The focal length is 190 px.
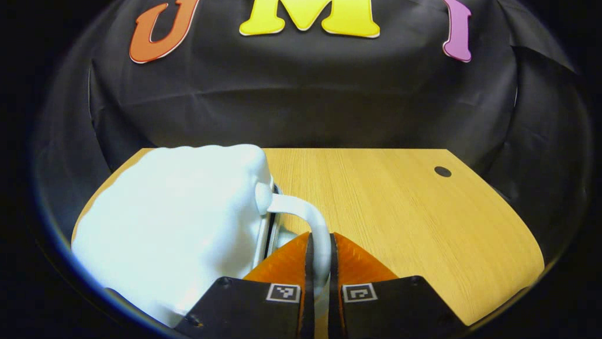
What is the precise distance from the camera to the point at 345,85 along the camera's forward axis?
0.424 meters

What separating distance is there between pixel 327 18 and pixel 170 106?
535mm

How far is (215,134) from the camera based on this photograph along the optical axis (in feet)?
1.714

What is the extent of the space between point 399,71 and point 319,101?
24.4 centimetres

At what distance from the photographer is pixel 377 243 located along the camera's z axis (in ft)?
0.831

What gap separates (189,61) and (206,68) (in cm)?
7.3

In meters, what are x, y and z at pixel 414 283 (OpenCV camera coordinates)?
(0.051, 0.064, 0.062)

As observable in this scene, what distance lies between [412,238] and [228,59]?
609mm

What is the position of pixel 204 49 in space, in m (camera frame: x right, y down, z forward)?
(-0.284, -0.363, 0.363)

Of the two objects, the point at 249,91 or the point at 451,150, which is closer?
the point at 249,91

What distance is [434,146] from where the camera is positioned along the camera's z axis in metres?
0.523

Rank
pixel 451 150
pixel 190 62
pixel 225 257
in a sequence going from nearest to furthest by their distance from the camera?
pixel 225 257 < pixel 190 62 < pixel 451 150

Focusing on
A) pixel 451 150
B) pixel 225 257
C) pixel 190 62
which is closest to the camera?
pixel 225 257

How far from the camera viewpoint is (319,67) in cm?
39.6

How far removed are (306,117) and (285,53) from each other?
206mm

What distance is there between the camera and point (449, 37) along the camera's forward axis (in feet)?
0.937

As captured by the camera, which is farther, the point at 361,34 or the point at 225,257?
the point at 361,34

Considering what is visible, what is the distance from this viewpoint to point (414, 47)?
334 mm

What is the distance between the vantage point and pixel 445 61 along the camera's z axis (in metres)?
0.341

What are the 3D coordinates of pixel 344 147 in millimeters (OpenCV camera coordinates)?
(130, -75, 546)

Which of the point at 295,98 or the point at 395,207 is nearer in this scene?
the point at 395,207

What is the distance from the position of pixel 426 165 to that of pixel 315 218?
0.451 m

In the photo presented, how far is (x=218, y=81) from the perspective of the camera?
423 millimetres
